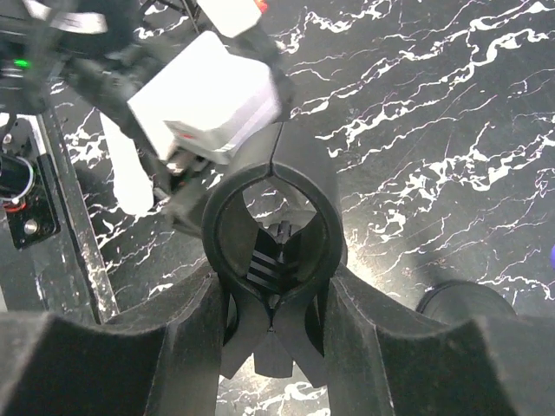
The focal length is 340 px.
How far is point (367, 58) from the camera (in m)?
0.469
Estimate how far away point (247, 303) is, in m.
0.116
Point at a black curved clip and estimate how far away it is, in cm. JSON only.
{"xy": [276, 269], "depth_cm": 12.9}
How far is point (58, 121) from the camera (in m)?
0.519
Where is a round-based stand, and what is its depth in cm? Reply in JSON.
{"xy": [455, 301], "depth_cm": 38.6}
